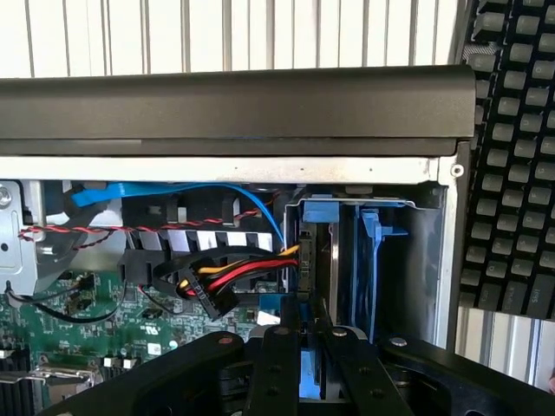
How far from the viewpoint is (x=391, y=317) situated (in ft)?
0.680

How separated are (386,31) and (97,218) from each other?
0.280 metres

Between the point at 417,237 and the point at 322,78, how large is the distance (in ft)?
0.334

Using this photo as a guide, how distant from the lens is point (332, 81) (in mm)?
138

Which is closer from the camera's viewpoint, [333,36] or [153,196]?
[153,196]

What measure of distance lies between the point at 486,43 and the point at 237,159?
236 millimetres

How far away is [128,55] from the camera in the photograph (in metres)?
0.326

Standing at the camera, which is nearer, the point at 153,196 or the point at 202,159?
the point at 202,159

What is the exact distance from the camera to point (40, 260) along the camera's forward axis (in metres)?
0.180

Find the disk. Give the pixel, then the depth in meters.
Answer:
[347, 260], 0.202 meters

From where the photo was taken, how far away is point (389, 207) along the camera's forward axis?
7.27 inches

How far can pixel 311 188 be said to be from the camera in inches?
6.63

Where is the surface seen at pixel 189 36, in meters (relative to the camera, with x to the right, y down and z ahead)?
(-0.082, -0.165, 0.318)

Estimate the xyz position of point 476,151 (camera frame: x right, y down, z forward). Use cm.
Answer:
(15.6, -4.7, 26.5)

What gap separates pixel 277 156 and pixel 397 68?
0.199ft

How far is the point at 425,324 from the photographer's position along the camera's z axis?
175mm

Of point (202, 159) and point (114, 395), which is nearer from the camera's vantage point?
point (114, 395)

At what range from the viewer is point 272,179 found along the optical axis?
146mm
